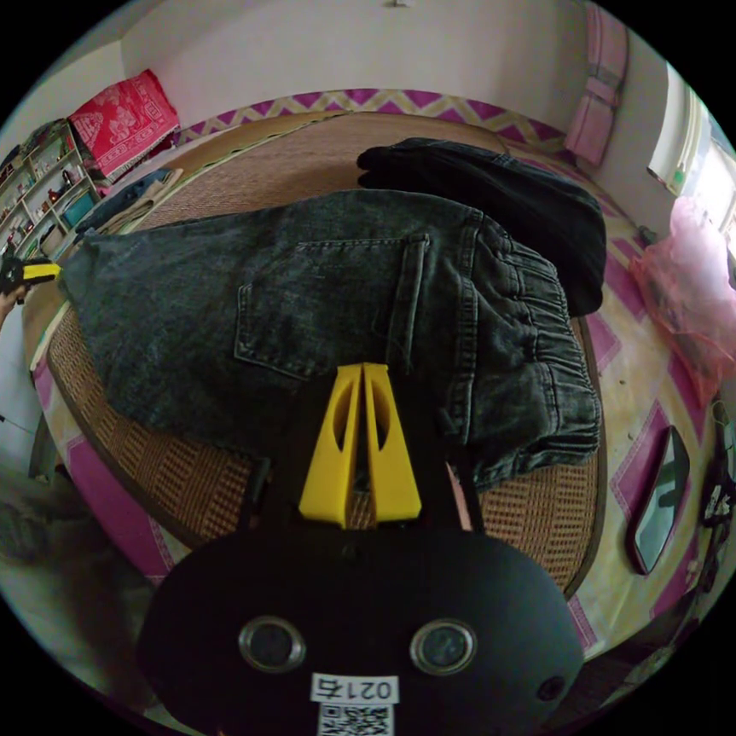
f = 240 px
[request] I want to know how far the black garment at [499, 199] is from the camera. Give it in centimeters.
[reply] 24.5 cm.
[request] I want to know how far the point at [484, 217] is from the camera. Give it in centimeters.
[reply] 23.5 cm.
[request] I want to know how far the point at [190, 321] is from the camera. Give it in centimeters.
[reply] 22.9 cm.
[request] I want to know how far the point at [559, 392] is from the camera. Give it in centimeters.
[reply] 15.4 cm.
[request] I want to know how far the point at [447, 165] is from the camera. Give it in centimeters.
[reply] 26.2 cm.
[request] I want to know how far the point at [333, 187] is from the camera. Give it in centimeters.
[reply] 41.4 cm.
